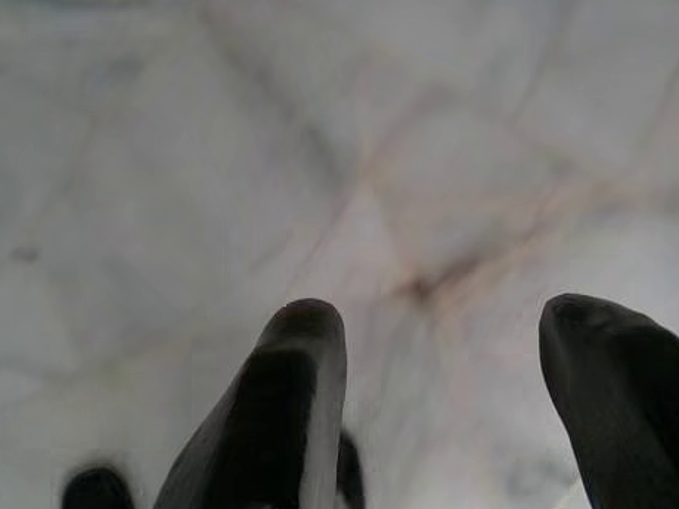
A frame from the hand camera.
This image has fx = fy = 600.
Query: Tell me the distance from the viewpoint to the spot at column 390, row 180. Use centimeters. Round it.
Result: 72cm
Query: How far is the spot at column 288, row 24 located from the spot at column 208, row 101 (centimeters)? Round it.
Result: 15cm
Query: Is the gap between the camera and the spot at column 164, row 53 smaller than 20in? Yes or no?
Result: no
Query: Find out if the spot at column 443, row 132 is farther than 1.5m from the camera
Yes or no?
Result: no
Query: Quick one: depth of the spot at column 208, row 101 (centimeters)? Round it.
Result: 80cm
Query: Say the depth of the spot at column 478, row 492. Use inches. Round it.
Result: 24in
